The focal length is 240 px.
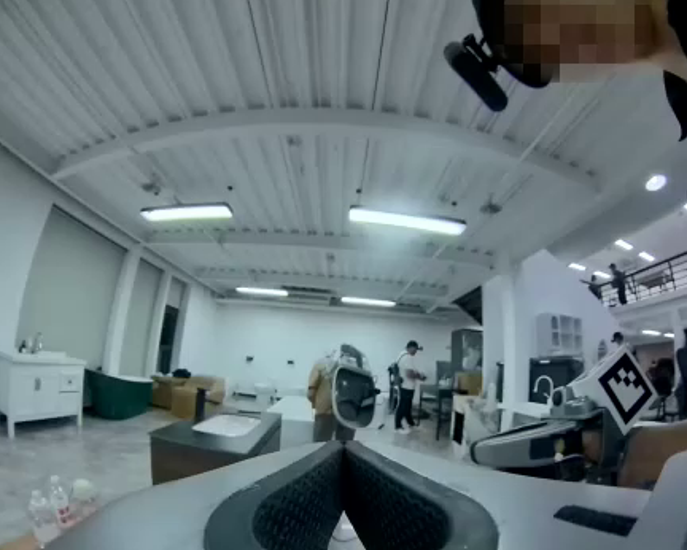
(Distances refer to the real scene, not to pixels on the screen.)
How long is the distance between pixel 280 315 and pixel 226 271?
152.7 cm

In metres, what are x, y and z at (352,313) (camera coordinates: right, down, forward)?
(0.192, 0.830, 5.107)

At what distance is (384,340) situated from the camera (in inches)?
193.76

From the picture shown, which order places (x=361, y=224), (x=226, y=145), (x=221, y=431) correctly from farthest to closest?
(x=361, y=224)
(x=226, y=145)
(x=221, y=431)

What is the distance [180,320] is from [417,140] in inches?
216.35

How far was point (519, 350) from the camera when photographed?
2507 millimetres

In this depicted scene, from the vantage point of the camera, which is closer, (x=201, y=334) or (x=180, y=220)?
(x=180, y=220)

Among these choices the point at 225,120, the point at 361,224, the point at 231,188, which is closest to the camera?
the point at 225,120

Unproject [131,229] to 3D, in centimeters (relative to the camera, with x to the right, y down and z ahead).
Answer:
(-325.7, -85.3, 304.6)

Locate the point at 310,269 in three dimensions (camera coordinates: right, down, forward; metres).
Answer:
(-0.637, -0.118, 4.728)

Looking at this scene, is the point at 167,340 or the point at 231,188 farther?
the point at 167,340

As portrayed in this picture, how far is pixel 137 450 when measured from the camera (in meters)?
1.55

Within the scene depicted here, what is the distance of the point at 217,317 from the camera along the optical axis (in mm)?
5040

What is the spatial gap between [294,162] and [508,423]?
11.926 feet

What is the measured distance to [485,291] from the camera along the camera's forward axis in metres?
3.80

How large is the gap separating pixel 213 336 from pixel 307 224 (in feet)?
11.63

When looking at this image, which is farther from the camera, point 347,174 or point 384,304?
point 384,304

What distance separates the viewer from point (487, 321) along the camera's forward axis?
3.62m

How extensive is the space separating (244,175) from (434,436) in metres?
4.45

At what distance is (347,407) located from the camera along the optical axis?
141.3 cm

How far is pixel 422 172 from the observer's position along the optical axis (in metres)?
2.23

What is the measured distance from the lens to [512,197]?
228.0 centimetres

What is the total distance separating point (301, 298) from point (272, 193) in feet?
9.18
